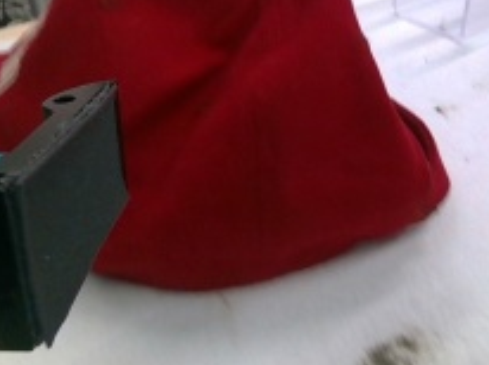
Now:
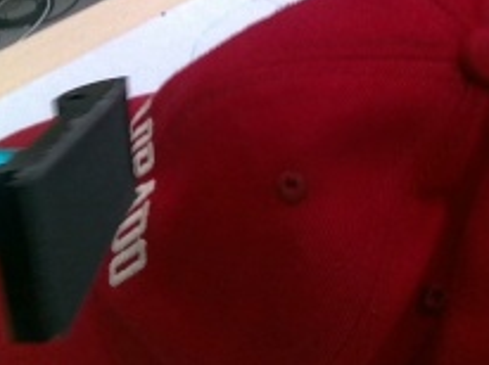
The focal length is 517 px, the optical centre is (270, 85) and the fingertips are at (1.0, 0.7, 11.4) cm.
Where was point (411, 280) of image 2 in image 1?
[191, 76]
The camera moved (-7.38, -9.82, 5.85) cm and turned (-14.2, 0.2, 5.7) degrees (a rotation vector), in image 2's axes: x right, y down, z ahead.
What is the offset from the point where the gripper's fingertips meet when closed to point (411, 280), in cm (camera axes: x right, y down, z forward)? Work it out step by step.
In image 1: (191, 76)
Lens distortion: small
Without the rotation = (191, 76) rotated by (14.2, -0.2, -5.7) degrees = (179, -47)
Shift in y = -47 − 280 = -327 px
Pixels from centre = -47 − 85 = -132 px
Depth = (focal length × move down − pixels from centre × move ahead) / shift = (517 × (-9.82) − (-132) × 5.85) / (-327) = (-5076.94 − (-772.2)) / (-327) = -4304.74 / (-327) = 13.2 cm
Right of the camera = (x − centre x) × depth / focal length = (411 − 270) × 13.2 / 517 = 3.6 cm
Down from the camera = (y − centre y) × depth / focal length = (280 − 85) × 13.2 / 517 = 5.0 cm
From the fingertips = (right, down, depth) − fingertips = (3.6, 5.0, 13.2) − (1.0, 0.7, 11.4) = (2.6, 4.3, 1.8) cm
Is that point where the fingertips would close? no
